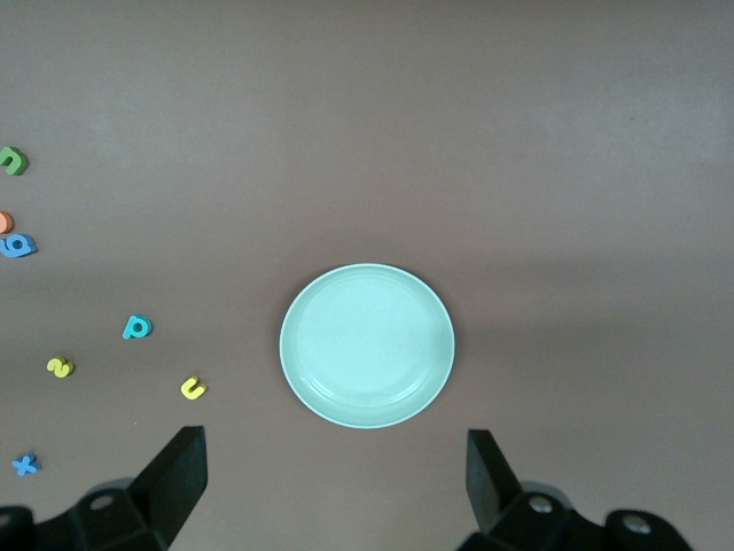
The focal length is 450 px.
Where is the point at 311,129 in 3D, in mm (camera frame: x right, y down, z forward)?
(-63, -159, 475)

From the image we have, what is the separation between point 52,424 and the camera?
21.57 inches

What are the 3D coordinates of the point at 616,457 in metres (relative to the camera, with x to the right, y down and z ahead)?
(0.313, 0.229, 0.558)

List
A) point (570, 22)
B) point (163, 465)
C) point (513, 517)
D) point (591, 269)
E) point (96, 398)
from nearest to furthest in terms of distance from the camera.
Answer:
point (513, 517)
point (163, 465)
point (570, 22)
point (591, 269)
point (96, 398)

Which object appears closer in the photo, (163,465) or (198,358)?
(163,465)

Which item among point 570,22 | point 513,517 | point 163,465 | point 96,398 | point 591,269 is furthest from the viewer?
point 96,398

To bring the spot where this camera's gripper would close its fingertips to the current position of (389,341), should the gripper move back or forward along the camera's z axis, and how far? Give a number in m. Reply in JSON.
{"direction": "forward", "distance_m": 0.358}

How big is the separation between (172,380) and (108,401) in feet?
0.285

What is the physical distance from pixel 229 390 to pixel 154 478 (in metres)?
0.446

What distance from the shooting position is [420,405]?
52.0cm

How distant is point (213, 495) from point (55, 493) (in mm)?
204

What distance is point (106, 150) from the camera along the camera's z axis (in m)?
0.479

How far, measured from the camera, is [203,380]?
0.536 meters

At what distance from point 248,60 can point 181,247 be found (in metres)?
0.215

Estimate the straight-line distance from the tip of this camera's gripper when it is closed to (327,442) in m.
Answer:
0.419

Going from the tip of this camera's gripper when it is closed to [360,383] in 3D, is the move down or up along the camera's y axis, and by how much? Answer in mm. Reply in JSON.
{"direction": "down", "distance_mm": 68}

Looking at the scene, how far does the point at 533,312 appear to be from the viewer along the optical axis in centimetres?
51.9

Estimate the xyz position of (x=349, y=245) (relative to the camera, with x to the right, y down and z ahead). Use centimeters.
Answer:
(-2.3, -3.6, 50.2)

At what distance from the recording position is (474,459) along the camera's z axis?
13.9cm

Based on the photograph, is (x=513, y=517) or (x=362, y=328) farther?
(x=362, y=328)

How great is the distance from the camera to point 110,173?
19.07 inches

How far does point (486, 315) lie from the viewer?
51.9cm

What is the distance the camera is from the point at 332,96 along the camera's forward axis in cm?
46.9

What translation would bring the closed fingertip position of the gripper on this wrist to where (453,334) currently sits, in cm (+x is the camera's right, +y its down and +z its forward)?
(10.5, 0.5, 33.5)

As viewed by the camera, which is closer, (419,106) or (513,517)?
(513,517)

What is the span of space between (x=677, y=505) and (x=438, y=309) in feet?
1.381

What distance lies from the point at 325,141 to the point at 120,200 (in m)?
0.237
